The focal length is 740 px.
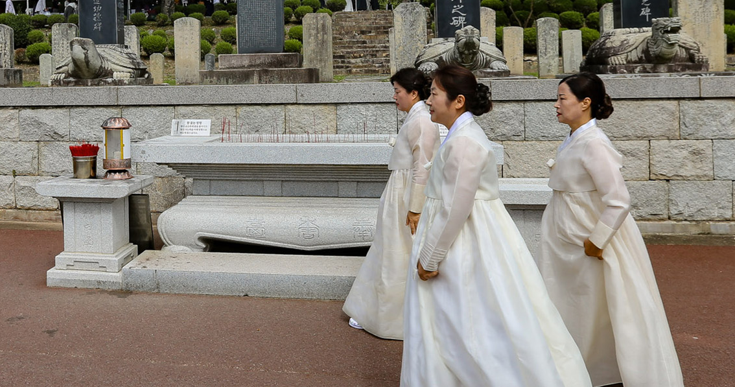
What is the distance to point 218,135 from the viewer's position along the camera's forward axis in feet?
22.4

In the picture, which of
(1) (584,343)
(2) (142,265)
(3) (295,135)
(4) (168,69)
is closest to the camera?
(1) (584,343)

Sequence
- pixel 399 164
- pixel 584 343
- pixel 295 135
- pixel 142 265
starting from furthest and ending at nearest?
pixel 295 135 > pixel 142 265 > pixel 399 164 > pixel 584 343

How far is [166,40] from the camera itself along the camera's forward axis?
22.5m

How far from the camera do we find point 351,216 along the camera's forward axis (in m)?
5.70

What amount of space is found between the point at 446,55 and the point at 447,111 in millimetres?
4674

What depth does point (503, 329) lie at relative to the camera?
116 inches

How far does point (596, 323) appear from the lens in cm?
362

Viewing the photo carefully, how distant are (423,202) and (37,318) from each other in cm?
261

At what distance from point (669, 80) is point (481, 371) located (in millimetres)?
5411

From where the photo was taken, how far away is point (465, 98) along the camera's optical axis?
321 cm

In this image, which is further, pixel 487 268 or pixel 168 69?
pixel 168 69

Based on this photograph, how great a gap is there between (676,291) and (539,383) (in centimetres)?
332

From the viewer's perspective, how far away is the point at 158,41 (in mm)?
21767

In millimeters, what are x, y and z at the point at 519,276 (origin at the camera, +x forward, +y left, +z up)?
(3006, -587, -322)

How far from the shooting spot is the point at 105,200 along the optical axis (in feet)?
17.5

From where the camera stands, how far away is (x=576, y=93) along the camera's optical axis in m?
3.50

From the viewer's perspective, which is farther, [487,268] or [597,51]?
[597,51]

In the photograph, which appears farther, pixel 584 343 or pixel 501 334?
pixel 584 343

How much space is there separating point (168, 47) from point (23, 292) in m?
18.7

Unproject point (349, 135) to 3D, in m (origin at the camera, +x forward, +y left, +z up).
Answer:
(7.24, 0.19, 0.57)

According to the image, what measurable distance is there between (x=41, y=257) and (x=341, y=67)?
53.4 feet

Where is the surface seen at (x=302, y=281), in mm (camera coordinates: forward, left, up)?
(5177, 463, -612)
